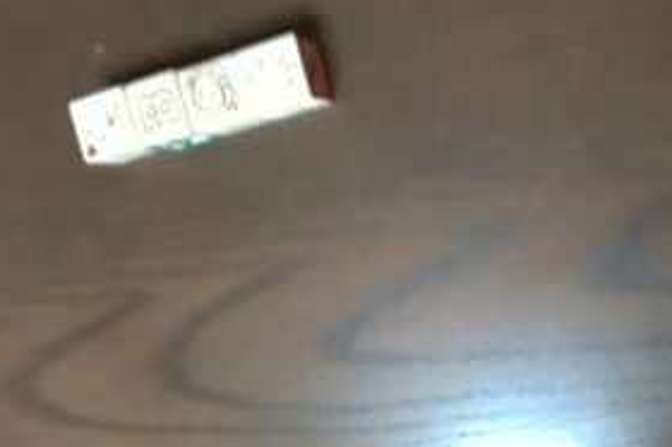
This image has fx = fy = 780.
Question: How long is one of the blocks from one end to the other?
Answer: 12.5 centimetres

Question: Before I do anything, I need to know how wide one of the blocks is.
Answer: 3.3 centimetres

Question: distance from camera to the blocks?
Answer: 35.3 centimetres

